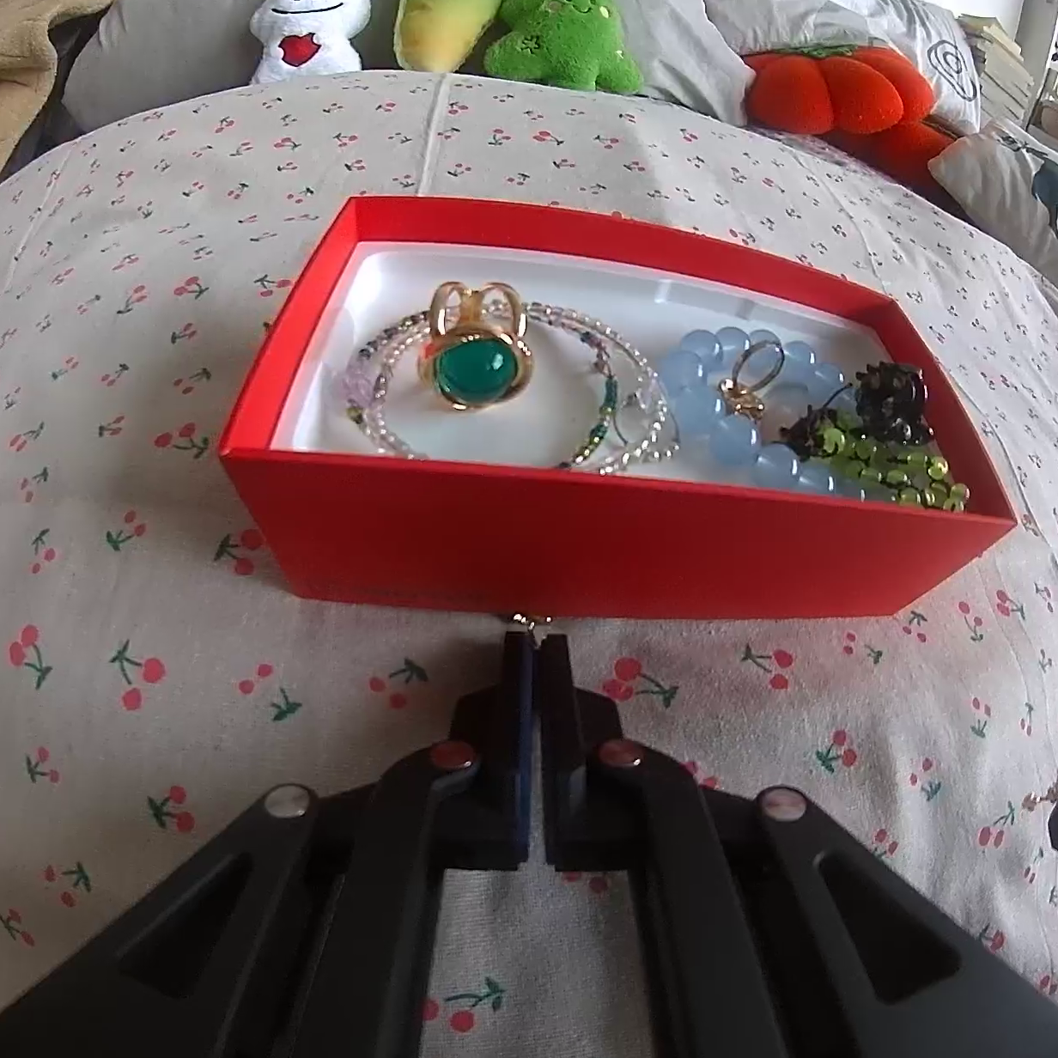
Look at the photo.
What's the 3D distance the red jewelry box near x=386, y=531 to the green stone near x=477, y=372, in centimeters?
3.6 centimeters
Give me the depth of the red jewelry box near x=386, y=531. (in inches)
3.5 inches
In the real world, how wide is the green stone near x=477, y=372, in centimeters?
1.6 centimeters
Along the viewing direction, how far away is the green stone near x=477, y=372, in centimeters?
10.0 centimeters
